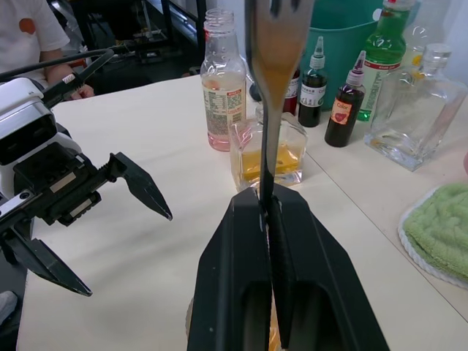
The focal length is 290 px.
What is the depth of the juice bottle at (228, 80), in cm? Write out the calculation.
Physical size ≈ 6.1 cm
Edges: (201, 80), (246, 80)
Size in pixels = 246 - 201 = 45 px
Depth = focal length * physical size / size in pixels = 290 * 6.1 / 45 = 39.3 cm
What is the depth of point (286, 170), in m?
0.386
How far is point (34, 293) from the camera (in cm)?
29.3
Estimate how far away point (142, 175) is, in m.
0.229
